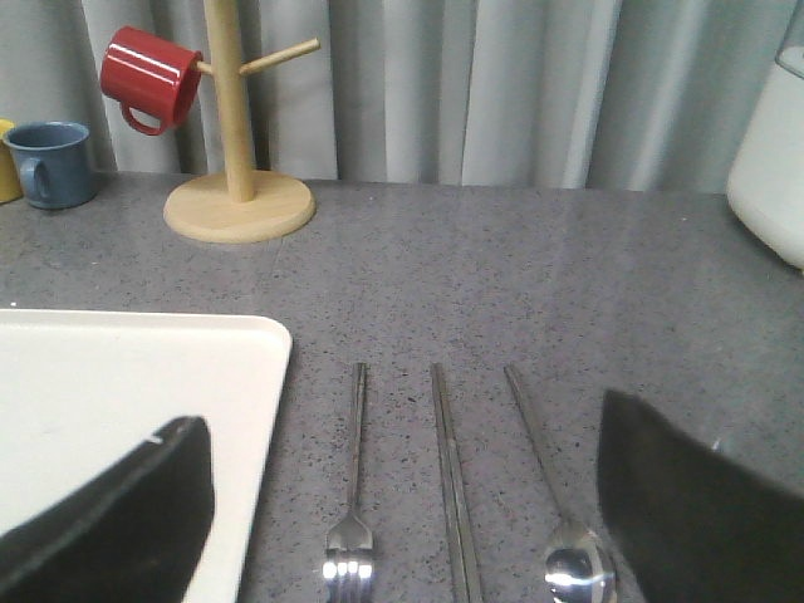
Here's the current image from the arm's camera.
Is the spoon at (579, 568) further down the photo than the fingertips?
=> Yes.
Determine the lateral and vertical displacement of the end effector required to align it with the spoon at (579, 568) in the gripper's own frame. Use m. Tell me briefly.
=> Go 0.090 meters to the right and 0.179 meters down.
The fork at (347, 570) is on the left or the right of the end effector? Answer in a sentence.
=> Relative to the gripper, the fork at (347, 570) is on the left.
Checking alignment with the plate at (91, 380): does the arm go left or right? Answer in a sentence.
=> To bring the tool in line with the plate at (91, 380), nudge it left.
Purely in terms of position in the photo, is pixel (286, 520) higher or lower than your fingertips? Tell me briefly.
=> Pixel (286, 520) is lower in the photo.
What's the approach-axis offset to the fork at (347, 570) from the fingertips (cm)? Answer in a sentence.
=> Only counting the approach direction, the fork at (347, 570) is forward of the fingertip plane by 14.5 centimeters.
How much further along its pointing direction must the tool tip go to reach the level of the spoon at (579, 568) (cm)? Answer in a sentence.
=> Measured along the approach axis, the fingertips are short of the spoon at (579, 568) by 15.5 centimeters.
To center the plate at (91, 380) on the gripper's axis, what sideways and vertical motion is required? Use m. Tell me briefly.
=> It's 0.213 meters to the left and 0.136 meters down.
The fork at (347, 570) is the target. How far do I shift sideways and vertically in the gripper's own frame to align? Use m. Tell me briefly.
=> It's 0.030 meters to the left and 0.173 meters down.
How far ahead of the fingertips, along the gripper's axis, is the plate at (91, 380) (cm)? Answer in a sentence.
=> The gripper's remaining advance to be level with the plate at (91, 380) is 27.4 centimeters.
